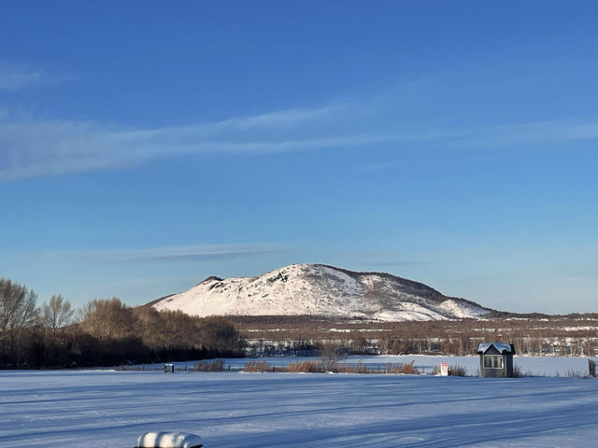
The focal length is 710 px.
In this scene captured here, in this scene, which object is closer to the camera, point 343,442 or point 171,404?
point 343,442

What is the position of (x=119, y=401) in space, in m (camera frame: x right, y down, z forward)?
(-5.82, 5.76, 23.11)

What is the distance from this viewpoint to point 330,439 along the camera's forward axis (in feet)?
47.2

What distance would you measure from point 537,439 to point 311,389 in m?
14.6

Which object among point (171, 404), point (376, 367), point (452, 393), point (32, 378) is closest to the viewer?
point (171, 404)

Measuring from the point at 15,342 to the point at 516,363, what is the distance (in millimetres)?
48056

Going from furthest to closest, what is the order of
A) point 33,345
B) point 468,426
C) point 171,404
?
point 33,345 > point 171,404 > point 468,426

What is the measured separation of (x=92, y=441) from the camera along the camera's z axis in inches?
559

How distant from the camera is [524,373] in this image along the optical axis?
46750 millimetres

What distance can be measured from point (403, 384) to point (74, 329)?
55.4 meters

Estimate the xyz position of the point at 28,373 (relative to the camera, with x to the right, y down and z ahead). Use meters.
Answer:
(-18.47, 10.24, 48.78)

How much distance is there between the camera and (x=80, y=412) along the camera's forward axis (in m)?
19.8

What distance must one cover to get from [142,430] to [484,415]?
29.8ft

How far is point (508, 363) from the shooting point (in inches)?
1548

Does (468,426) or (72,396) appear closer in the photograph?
(468,426)

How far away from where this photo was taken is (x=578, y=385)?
32719 mm

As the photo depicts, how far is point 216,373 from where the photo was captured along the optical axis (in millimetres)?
44250

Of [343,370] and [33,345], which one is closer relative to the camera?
[343,370]

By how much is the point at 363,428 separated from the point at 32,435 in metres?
7.10

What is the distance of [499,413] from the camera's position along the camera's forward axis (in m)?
19.9

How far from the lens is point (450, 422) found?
1739 centimetres

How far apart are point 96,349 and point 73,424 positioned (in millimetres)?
61688

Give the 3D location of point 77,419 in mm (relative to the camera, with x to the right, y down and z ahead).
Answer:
(-5580, 4922, 17969)
